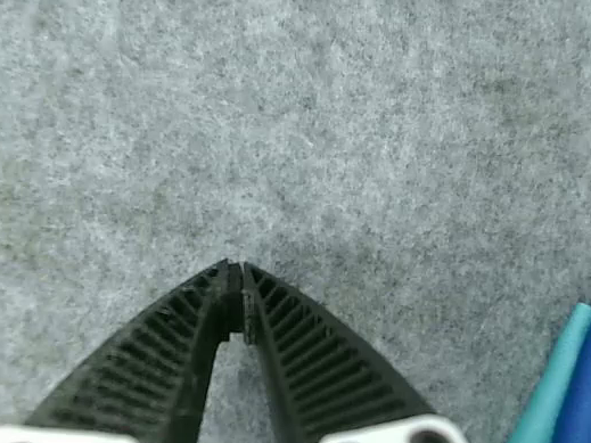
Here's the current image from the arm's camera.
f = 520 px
Q1. The spot at pixel (275, 96) from the spot at pixel (85, 418), distance?
a) 4.4 cm b) 9.5 cm
A1. b

Q2. The spot at pixel (445, 285) from the spot at pixel (85, 73), distance?
a) 21.0 cm b) 11.4 cm c) 38.6 cm
A2. b

Q3. The spot at pixel (587, 65) from the spot at pixel (161, 96), distance?
a) 5.9 cm b) 8.6 cm c) 4.0 cm d) 12.6 cm
A3. d

Q4. Please tell me the depth of the spot at pixel (85, 418) as seen from the camera.
a) 8.0 cm b) 16.5 cm
A4. a

Q5. depth of the spot at pixel (85, 73)
a) 13.6 cm b) 19.9 cm c) 28.9 cm
A5. a

Q6. Estimate the distance from the camera to the spot at pixel (161, 96).
a) 39.5 cm b) 13.9 cm c) 8.2 cm d) 23.4 cm
A6. b

Q7. Estimate the distance from the camera to the spot at pixel (275, 96).
a) 9.3 cm b) 14.3 cm c) 21.9 cm
A7. b

Q8. Range to the spot at pixel (445, 285)?
a) 14.7 cm b) 6.8 cm c) 4.6 cm d) 10.0 cm
A8. a

